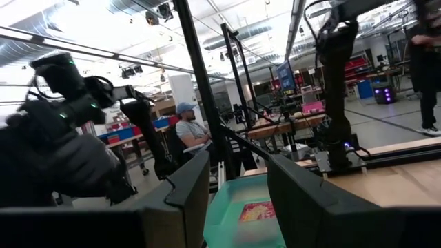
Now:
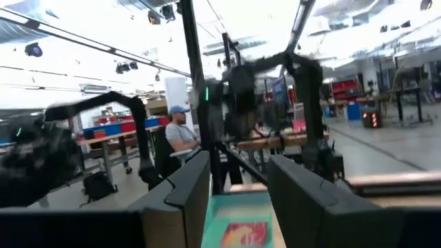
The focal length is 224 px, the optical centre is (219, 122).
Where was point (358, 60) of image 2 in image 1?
[365, 35]
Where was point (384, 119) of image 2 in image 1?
[397, 93]
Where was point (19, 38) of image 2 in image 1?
[27, 55]
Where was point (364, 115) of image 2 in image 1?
[377, 91]
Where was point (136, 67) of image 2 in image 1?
[140, 71]
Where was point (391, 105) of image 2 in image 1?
[404, 77]
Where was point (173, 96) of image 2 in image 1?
[180, 94]
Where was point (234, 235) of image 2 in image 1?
[251, 214]
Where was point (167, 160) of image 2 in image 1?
[180, 156]
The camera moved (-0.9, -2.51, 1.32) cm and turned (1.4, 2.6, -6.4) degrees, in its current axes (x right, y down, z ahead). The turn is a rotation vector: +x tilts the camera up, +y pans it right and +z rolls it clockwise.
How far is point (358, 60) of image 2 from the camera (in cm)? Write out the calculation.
Same point in image 1: (365, 35)
Lens distortion: small
With the camera's turn undone = (365, 35) rotated by (-1.4, -2.6, 6.4) degrees = (358, 59)
Shift in y = 59 - 60 = -1 px, too small to triangulate
Estimated depth ≈ 531.3 cm
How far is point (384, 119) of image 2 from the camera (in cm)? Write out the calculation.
Same point in image 1: (397, 93)
Lens distortion: small
With the camera's turn undone = (397, 93) rotated by (-1.4, -2.6, 6.4) degrees = (382, 118)
Shift in x = 382 - 384 = -2 px, too small to triangulate
Estimated depth ≈ 571.4 cm
